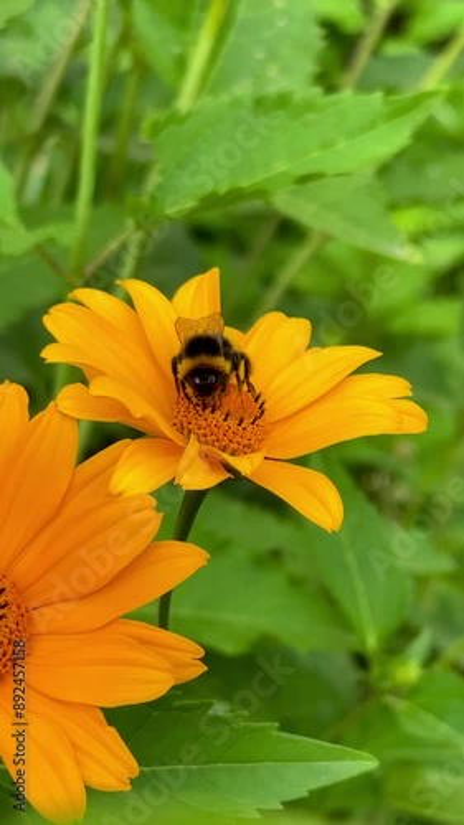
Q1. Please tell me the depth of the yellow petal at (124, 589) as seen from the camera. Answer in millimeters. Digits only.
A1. 293

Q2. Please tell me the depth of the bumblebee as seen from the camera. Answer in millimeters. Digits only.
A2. 325

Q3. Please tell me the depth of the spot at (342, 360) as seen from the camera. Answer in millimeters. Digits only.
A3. 317

